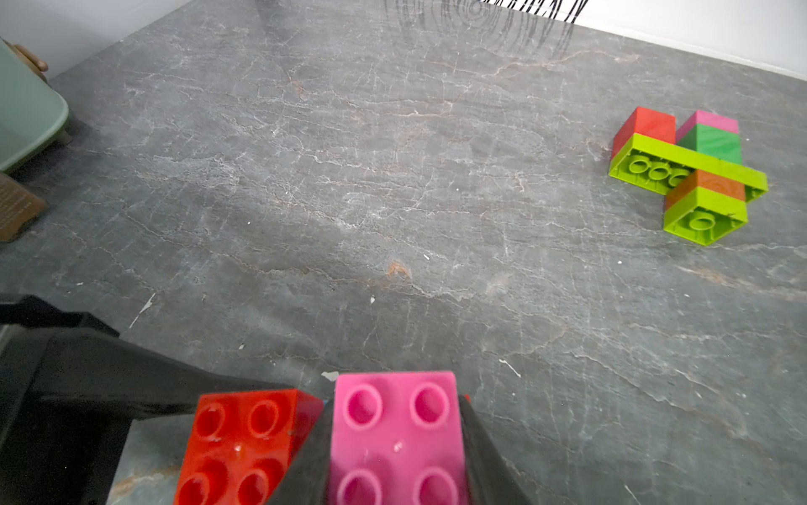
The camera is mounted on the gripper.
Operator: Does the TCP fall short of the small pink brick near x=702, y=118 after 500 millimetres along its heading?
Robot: no
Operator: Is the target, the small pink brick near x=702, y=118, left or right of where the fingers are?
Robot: right
